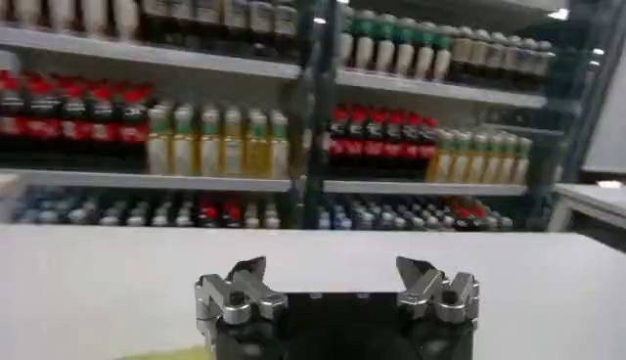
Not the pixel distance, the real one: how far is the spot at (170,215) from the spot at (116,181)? 20.7 centimeters
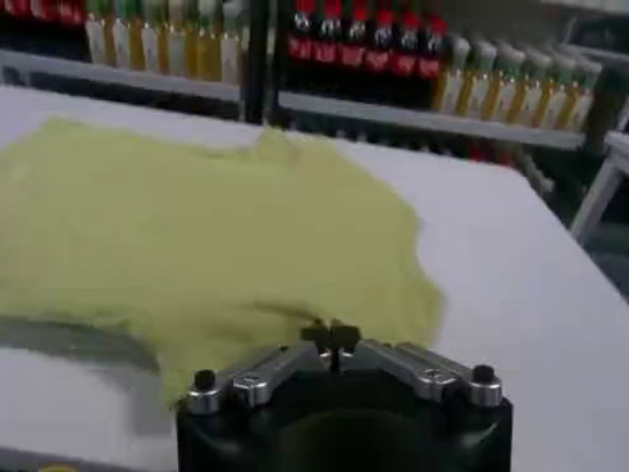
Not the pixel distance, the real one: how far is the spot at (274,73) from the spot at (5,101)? 65.6 centimeters
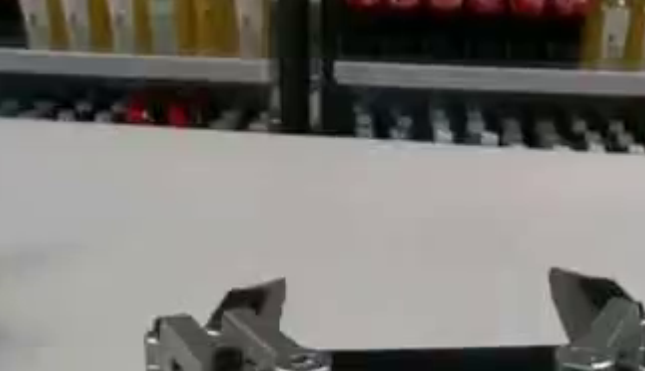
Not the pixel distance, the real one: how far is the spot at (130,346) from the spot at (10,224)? 18.0 centimeters
